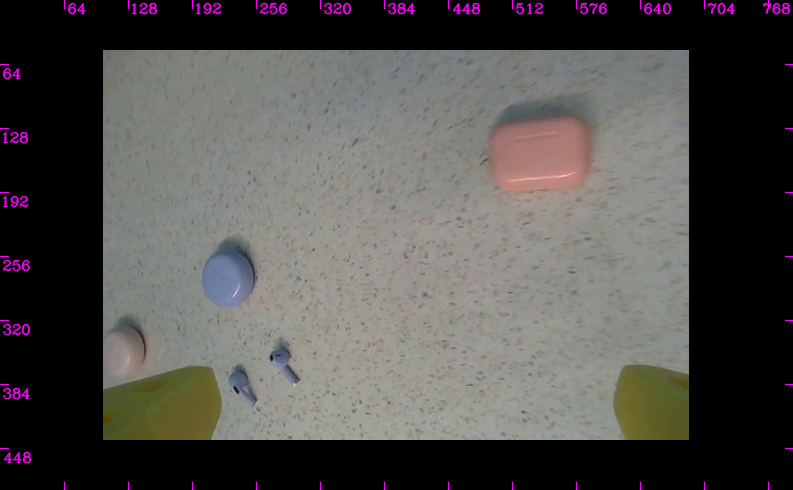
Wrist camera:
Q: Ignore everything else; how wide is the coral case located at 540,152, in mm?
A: The physical width of the coral case located at 540,152 comes out to 58 millimeters.
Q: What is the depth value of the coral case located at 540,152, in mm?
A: Relative to the camera, the coral case located at 540,152 sits at a depth of 235 millimeters.
